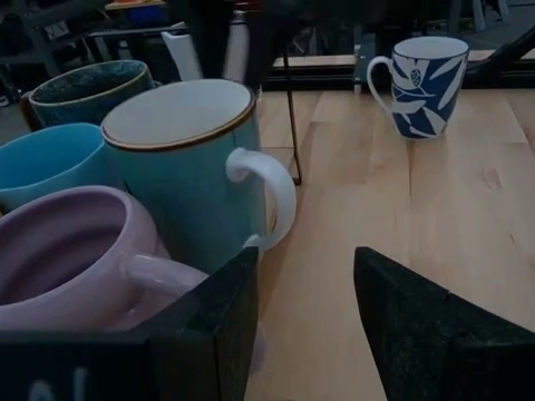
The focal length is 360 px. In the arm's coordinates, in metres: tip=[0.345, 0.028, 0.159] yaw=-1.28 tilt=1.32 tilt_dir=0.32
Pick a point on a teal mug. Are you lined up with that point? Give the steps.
Teal mug: pixel (194, 167)
Spot straight below the gripper: below the image
Error right in the image ~ -0.057 m
Error up in the image ~ 0.086 m
Image right, in the arm's axes = (cos(yaw), sin(yaw)) = (cos(-1.28), sin(-1.28)) = (0.287, -0.958)
Image up, in the arm's axes = (-sin(yaw), cos(yaw)) = (0.958, 0.287)
Move = error right * image right + error up * image up = -0.057 * (0.287, -0.958) + 0.086 * (0.958, 0.287) = (0.066, 0.079) m
Goal = tip + move = (0.345, 0.028) + (0.066, 0.079) = (0.411, 0.107) m
Length of the move = sqrt(0.066**2 + 0.079**2) = 0.103 m
Lined up (within 0.02 m)? 0.103 >= 0.02, so no
